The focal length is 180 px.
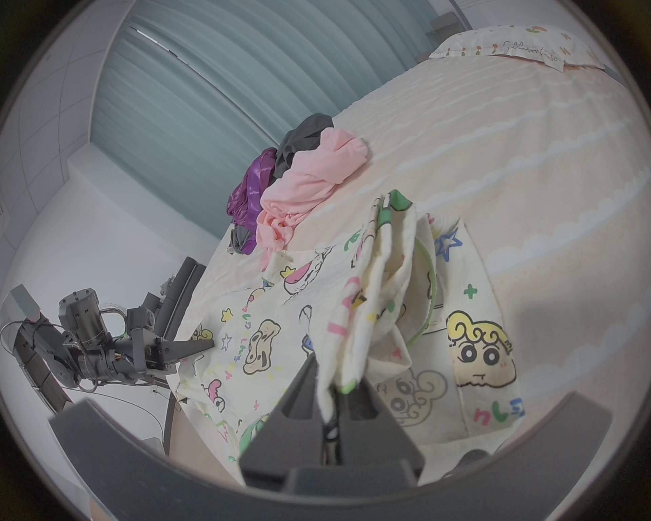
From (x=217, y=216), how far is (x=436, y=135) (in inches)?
94.25

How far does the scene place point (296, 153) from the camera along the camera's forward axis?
10.89 inches

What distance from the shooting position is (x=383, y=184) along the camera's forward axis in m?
0.202

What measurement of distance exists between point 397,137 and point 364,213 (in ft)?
0.586

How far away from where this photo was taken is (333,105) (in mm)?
1047

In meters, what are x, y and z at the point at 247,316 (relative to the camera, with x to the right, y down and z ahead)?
(-0.079, 0.055, 0.164)

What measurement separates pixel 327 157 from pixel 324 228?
10.3 centimetres

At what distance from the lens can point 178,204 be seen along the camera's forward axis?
1792 mm

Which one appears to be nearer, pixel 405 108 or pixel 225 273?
pixel 405 108

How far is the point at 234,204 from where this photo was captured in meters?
0.420

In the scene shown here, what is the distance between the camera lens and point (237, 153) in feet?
4.466

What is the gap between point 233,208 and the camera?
42.3 cm

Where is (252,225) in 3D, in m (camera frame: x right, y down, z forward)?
(-0.180, -0.089, 0.412)

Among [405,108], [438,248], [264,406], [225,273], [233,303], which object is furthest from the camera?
[225,273]

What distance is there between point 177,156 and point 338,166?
2.109m

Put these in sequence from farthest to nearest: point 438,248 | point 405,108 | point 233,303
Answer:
point 405,108, point 233,303, point 438,248

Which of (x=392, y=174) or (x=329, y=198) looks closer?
(x=392, y=174)

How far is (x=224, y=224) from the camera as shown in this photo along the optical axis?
6.853 feet

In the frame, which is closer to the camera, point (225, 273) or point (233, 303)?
point (233, 303)

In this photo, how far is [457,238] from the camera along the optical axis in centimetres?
10.7

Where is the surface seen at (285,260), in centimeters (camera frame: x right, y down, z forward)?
(-5.4, -0.1, 23.5)

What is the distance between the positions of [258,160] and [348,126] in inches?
13.08

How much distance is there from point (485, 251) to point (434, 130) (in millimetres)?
211
